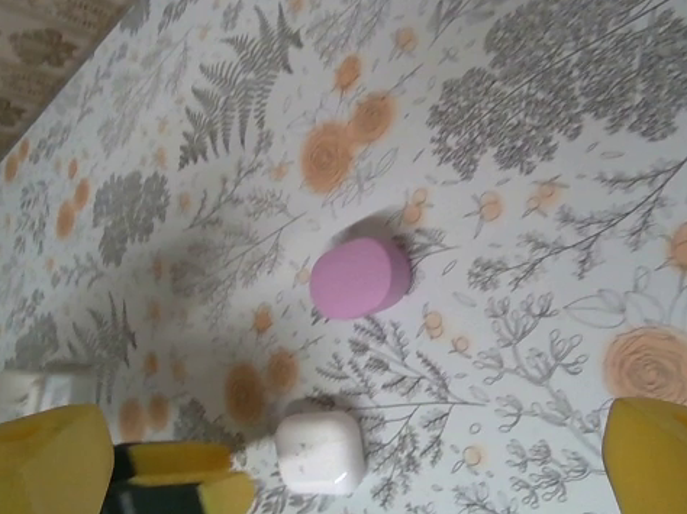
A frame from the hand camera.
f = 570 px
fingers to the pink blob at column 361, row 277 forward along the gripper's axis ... 0.19m
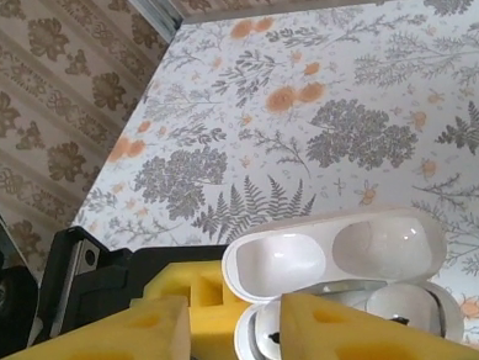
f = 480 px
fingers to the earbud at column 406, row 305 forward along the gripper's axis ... 0.02m
